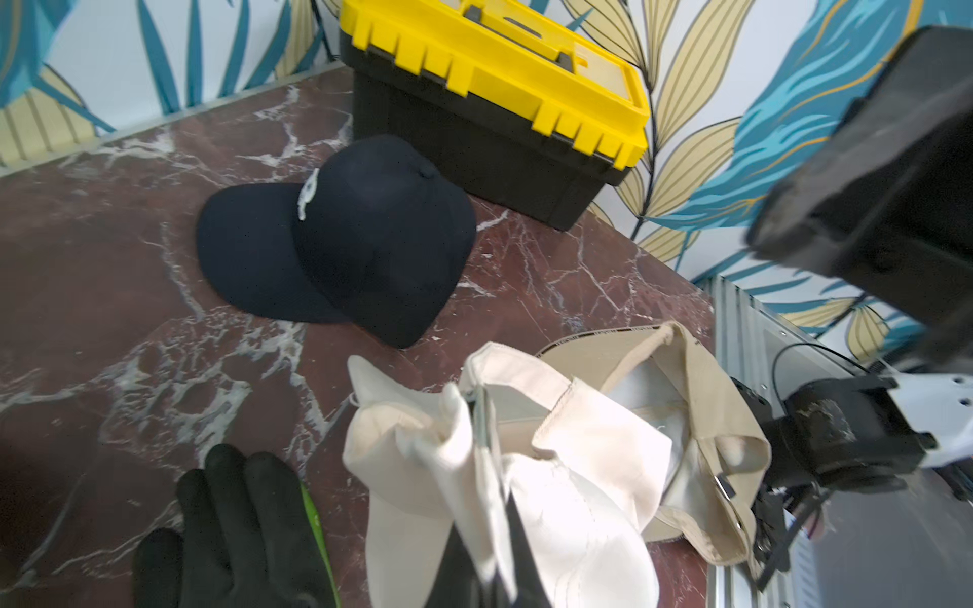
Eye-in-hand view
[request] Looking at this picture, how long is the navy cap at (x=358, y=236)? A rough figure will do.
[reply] In real life, the navy cap at (x=358, y=236) is about 25 centimeters long.
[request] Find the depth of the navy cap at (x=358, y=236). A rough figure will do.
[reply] The image puts the navy cap at (x=358, y=236) at a depth of 27 centimeters.
